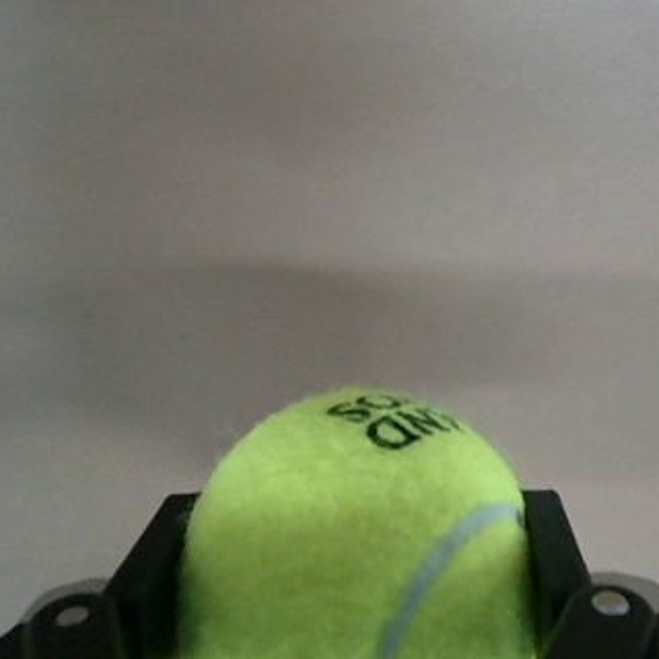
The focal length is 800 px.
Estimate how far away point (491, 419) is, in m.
0.238
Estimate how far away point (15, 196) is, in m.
0.205
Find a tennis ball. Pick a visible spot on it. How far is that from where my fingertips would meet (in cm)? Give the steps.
Where the fingertips would meet: at (362, 523), depth ≈ 16.4 cm
Tennis ball: at (357, 555), depth ≈ 12.5 cm
Ahead = object depth - fingertip depth = 12.5 - 16.4 = -3.9 cm
Right of the fingertips ≈ 0.2 cm
Down from the fingertips ≈ -0.9 cm
Distance = sqrt(ahead^2 + right^2 + down^2) = sqrt((-3.9)^2 + 0.2^2 + (-0.9)^2) = 4.0 cm
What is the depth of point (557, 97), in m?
0.199
